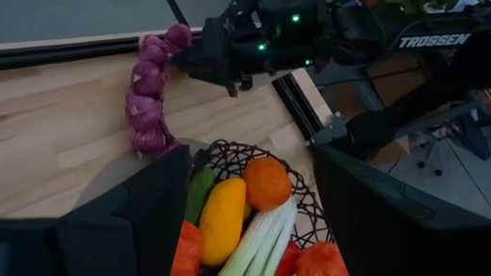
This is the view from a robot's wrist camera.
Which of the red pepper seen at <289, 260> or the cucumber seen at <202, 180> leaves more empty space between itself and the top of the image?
the red pepper
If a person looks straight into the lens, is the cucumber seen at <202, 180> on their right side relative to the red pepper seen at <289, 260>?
yes
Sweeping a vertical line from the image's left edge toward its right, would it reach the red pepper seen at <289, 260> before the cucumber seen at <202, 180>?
no
